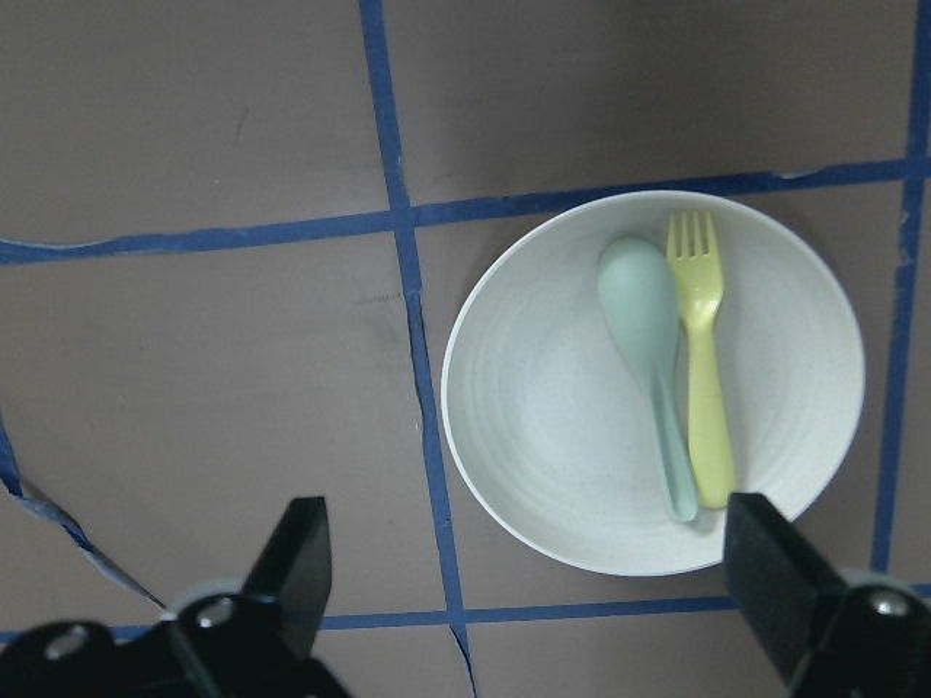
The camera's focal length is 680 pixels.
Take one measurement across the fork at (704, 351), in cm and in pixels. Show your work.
True size ≈ 15.0 cm
Endpoints: (688, 211), (722, 507)
Size in the image = √((722 - 688)² + (507 - 211)²) = 298 px
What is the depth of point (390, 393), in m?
0.349
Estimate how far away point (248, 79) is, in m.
0.299
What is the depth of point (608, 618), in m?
0.394
